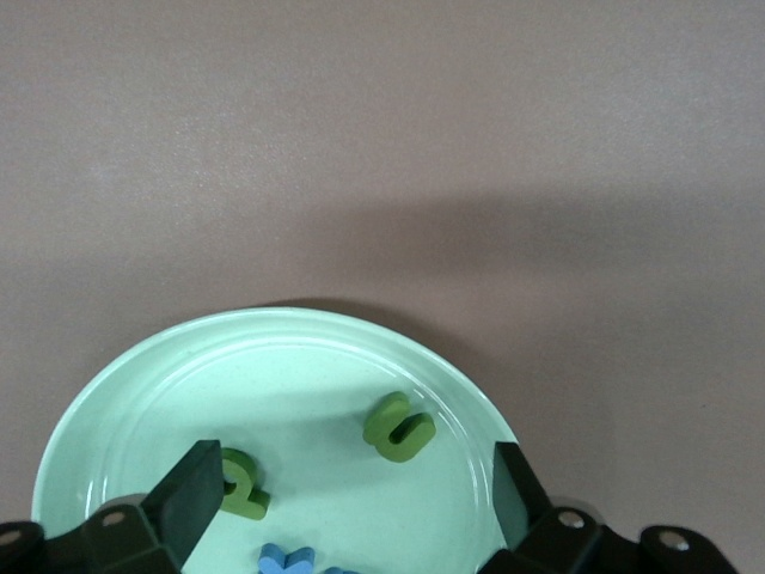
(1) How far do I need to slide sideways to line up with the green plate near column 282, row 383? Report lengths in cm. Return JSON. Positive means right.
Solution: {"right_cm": -3.3}
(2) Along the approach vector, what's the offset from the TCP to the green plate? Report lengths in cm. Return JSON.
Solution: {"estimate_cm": 2.9}
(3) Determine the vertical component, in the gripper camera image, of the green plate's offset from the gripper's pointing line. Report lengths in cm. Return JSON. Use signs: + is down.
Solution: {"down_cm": -2.2}
